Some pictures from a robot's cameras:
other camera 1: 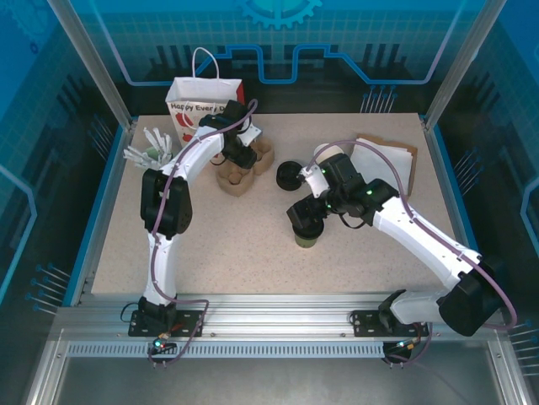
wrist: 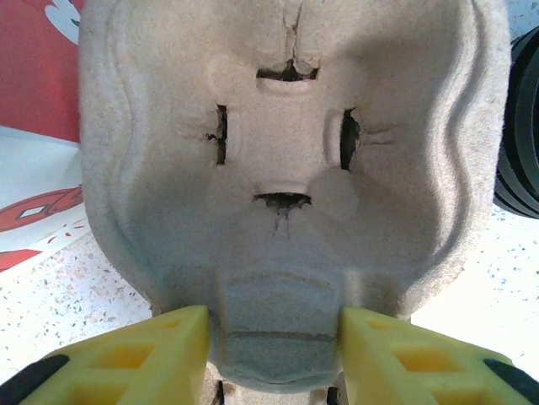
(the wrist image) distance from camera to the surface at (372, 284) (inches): 3.7
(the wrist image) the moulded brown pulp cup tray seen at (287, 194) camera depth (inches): 5.1
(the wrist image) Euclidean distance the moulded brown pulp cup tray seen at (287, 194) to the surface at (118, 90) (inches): 2.7
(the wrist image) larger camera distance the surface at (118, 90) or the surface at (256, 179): surface at (256, 179)
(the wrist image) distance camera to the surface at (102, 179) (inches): 3.4
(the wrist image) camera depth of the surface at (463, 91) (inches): 3.3
